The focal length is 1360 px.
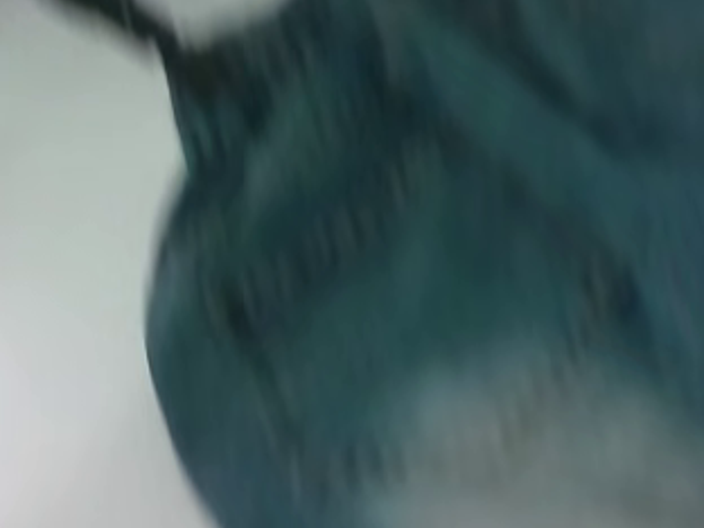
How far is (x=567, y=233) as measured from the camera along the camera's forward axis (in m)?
0.42

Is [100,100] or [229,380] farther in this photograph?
[100,100]

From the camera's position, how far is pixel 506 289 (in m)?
0.43

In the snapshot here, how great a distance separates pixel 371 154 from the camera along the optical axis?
503 millimetres

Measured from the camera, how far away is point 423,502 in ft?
1.30

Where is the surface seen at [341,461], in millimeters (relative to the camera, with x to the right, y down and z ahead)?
(-3, 60, 424)

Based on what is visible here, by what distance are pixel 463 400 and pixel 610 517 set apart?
0.220ft

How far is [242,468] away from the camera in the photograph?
1.473ft

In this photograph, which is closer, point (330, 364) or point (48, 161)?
point (330, 364)

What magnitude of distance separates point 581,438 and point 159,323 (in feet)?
0.64

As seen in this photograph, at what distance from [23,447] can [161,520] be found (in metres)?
0.10

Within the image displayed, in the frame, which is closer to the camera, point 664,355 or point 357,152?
point 664,355

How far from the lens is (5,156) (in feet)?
2.28

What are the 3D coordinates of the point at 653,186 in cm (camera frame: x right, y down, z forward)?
(8.7, -2.3, 40.3)

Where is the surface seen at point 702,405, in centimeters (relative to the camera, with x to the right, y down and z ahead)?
(8.8, 3.5, 35.9)

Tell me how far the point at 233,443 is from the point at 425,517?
0.09 meters

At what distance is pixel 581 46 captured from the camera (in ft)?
1.53

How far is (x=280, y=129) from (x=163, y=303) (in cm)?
8.4

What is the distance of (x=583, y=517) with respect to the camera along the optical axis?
0.36 metres

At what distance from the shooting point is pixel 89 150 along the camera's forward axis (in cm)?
64.5

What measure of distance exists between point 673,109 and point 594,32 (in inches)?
2.17
